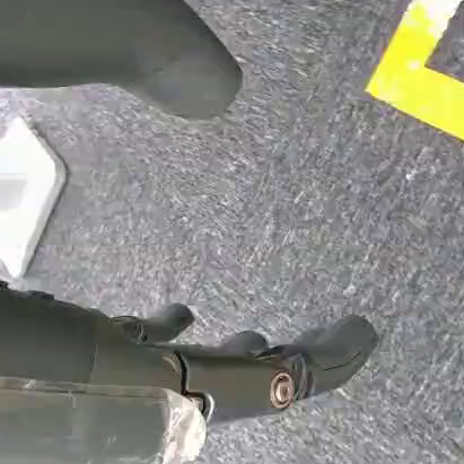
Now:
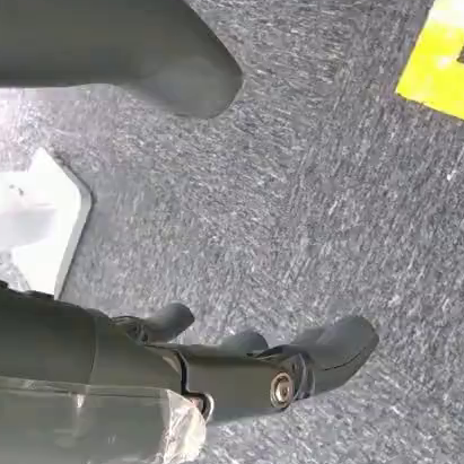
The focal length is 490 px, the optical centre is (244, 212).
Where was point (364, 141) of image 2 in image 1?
[332, 136]
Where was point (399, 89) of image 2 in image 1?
[369, 88]
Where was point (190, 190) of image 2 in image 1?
[163, 170]
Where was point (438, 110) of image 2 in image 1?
[403, 111]
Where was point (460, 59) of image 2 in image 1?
[427, 64]
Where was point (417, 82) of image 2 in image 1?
[386, 83]
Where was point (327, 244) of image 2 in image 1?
[291, 232]
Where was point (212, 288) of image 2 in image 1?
[179, 267]
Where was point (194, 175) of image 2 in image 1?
[169, 156]
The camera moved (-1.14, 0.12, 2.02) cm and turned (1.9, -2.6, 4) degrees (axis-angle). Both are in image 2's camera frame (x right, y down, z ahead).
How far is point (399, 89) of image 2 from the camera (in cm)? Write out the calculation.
Same point in image 1: (369, 88)
Lens distortion: small
Without the rotation = (369, 88) rotated by (-1.9, 2.6, -4) degrees = (383, 95)
Shift in x = 383 - 399 = -16 px
Pixels from centre = 383 - 244 = 139 px
Depth = (focal length × move right - pixels from centre × move ahead) / shift = (490 × (-1.14) - 139 × 2.02) / (-16) = (-558.6 - 280.78) / (-16) = -839.38 / (-16) = 52.5 cm
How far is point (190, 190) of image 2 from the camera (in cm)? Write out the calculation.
Same point in image 1: (163, 170)
Lens distortion: small
Without the rotation = (163, 170) rotated by (-1.9, 2.6, -4) degrees = (184, 191)
Shift in x = 184 - 190 = -6 px, too small to triangulate
Depth by eye ≈ 71.5 cm
